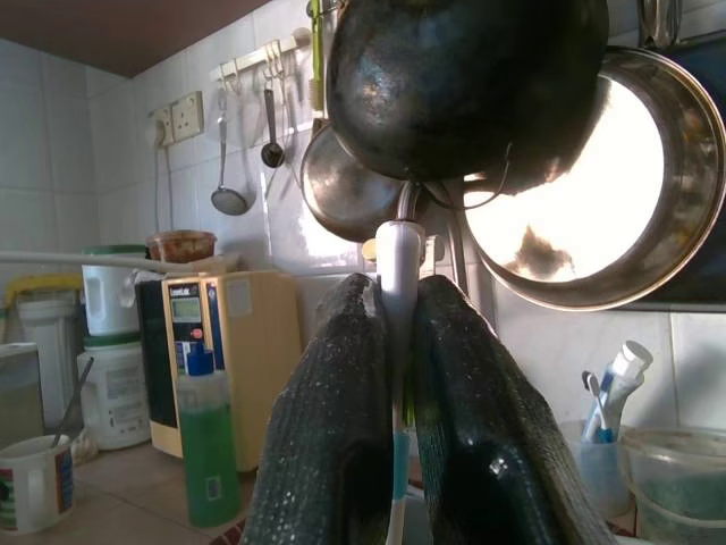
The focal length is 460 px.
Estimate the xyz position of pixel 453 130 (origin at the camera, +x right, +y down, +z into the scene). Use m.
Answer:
(0.081, -0.127, 0.411)

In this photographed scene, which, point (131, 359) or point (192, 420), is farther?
point (131, 359)

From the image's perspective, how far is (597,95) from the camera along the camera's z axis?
1.359 feet

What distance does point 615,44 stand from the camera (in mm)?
459

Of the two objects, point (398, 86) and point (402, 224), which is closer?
point (402, 224)

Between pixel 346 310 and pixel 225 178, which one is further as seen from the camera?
pixel 225 178

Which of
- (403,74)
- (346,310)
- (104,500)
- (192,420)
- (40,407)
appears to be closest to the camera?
(346,310)

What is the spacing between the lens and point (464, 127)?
1.338 feet

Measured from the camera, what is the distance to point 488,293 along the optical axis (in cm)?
58.2

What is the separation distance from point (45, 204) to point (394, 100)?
0.902 meters

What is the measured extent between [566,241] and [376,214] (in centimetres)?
20.8

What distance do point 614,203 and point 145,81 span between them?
0.910m

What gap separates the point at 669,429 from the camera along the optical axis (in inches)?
18.51

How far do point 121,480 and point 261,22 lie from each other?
749 mm

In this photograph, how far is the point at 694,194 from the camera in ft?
1.292

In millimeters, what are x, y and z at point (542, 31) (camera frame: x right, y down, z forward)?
(150, -201, 379)

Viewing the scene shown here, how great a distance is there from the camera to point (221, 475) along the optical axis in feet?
1.710

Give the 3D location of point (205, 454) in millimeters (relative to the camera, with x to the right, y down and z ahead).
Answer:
(-179, 209, 516)

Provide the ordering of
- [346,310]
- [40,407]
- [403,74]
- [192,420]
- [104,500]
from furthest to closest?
[40,407] > [104,500] > [192,420] > [403,74] > [346,310]

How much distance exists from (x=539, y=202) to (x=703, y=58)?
182 mm

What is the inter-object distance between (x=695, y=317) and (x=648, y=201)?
15.7 cm

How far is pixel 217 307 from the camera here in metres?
0.602

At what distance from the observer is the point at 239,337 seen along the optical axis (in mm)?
613
